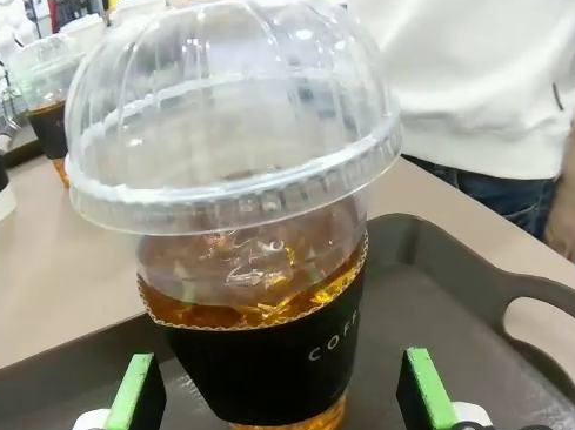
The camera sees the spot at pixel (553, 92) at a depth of three hundred eighty-four millimetres.
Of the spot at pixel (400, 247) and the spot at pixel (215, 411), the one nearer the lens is the spot at pixel (215, 411).
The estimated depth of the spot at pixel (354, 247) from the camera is one hundred nineteen millimetres.
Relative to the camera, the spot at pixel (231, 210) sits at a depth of seventy-seven millimetres.
